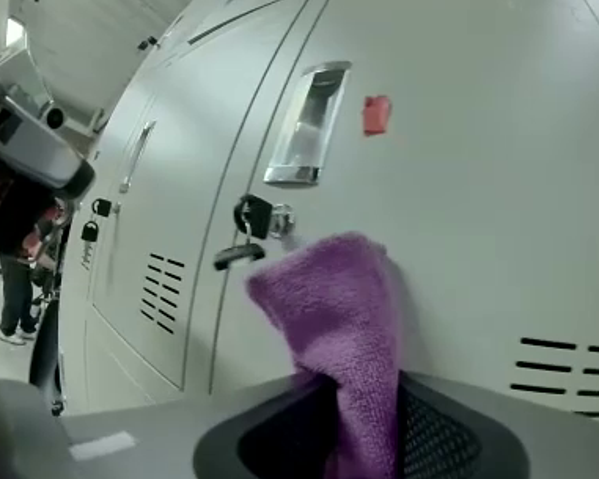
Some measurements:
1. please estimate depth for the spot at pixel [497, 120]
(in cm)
9.7 cm
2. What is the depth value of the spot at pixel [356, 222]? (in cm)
12.8 cm
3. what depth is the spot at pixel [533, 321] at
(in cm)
7.0 cm
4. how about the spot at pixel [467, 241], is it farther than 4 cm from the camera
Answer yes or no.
Yes
